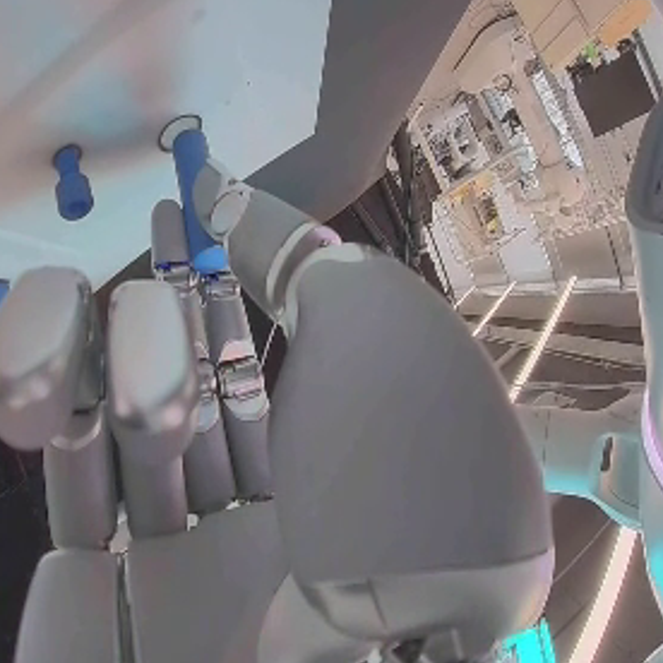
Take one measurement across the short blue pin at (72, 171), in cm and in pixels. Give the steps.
Actual span ≈ 2.3 cm
Endpoints: (70, 144), (76, 219)
Apparent span = √((76 − 70)² + (219 − 144)²) = 75 px
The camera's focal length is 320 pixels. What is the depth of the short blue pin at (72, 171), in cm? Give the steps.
Distance = focal length × actual span ÷ apparent span = 320 × 2.3 ÷ 75 = 9.8 cm
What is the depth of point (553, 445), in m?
0.314
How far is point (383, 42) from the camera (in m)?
0.173
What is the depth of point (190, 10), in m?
0.086
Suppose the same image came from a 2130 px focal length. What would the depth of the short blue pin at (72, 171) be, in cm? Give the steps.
Distance = focal length × actual span ÷ apparent span = 2130 × 2.3 ÷ 75 = 65.3 cm
